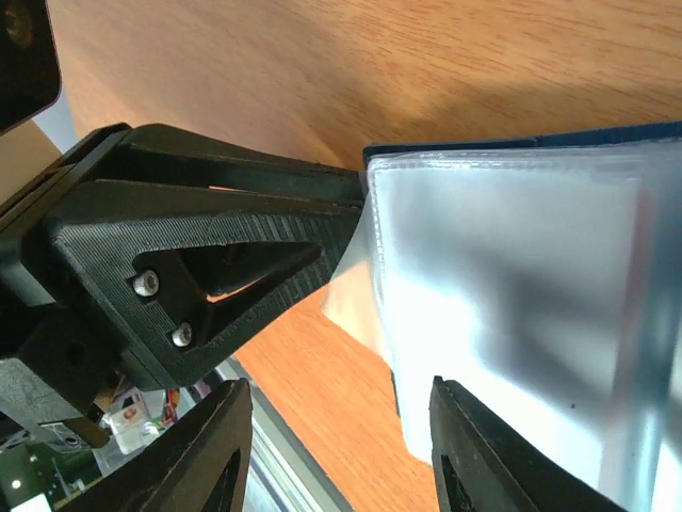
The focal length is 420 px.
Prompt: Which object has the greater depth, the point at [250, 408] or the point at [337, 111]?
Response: the point at [337, 111]

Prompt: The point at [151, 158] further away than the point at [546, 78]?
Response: yes

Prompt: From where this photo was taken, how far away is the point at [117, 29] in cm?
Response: 26.7 cm

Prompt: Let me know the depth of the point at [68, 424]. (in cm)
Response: 11.2 cm

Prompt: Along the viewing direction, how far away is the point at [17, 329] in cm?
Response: 10.1 cm

